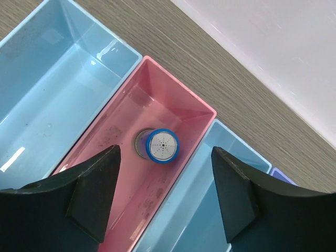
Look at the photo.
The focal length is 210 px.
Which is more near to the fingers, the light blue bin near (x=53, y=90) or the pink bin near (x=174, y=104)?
pink bin
